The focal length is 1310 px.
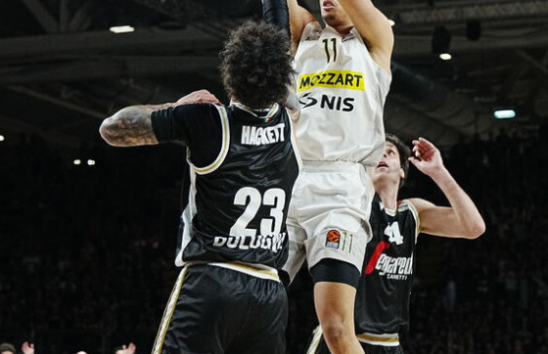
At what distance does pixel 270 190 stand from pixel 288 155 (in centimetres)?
21

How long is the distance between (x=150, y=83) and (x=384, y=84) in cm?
2832

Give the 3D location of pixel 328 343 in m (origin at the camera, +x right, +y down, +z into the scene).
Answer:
(0.28, 0.87, 6.81)

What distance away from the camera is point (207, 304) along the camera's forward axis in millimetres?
5682

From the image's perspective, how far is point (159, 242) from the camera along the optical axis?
34.5 m

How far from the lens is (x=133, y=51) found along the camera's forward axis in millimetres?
26361

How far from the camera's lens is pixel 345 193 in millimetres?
6944

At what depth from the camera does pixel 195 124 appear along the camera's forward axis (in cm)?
577

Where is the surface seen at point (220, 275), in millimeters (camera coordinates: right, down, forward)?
(-232, 429, 5745)

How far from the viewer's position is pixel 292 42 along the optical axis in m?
7.40

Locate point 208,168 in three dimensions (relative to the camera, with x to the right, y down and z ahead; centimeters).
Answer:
(-29, -4, 579)

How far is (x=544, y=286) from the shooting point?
29904mm

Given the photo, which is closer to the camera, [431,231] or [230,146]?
[230,146]

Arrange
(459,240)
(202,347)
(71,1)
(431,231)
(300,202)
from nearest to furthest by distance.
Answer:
(202,347) < (300,202) < (431,231) < (71,1) < (459,240)

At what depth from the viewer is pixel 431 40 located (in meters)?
25.6

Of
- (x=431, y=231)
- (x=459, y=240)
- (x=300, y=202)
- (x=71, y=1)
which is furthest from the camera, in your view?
(x=459, y=240)

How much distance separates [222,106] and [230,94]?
0.16m

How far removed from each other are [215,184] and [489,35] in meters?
21.1

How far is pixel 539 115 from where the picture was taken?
140 feet

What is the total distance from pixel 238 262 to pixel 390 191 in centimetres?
255

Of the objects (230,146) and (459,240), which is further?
(459,240)

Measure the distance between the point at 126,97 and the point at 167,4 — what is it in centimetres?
1413

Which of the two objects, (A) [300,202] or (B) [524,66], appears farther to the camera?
(B) [524,66]
